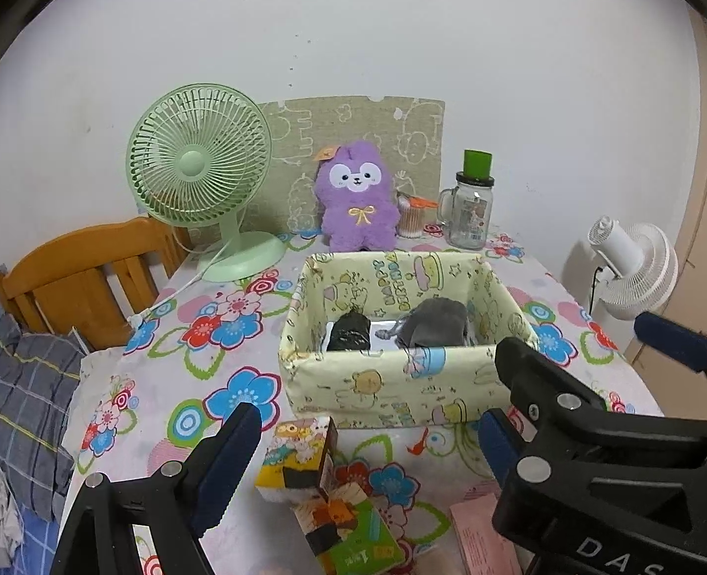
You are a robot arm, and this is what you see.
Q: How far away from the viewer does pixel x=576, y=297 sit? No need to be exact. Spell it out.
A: Eight hundred sixteen millimetres.
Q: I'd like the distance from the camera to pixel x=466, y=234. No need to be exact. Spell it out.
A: Five hundred twenty-nine millimetres.
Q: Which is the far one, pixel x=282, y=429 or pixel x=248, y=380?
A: Pixel x=248, y=380.
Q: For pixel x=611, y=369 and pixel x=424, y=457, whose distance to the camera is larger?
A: Pixel x=611, y=369.
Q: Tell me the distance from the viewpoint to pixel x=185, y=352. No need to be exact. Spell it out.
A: Three hundred thirty-eight millimetres.
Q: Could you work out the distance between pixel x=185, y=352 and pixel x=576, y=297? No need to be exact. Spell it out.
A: One thousand seventy-one millimetres.
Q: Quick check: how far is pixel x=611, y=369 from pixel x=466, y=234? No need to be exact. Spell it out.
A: Three hundred forty-four millimetres.
